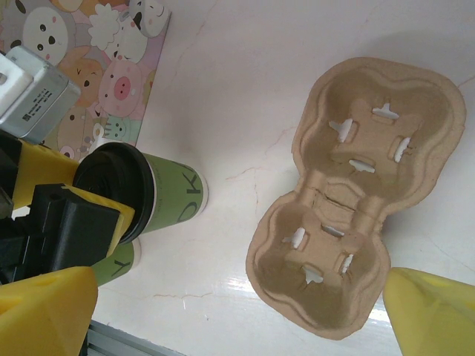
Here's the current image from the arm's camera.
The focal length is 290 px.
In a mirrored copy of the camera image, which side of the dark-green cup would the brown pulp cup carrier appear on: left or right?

Left.

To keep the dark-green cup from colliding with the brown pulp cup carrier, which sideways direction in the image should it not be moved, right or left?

Right.

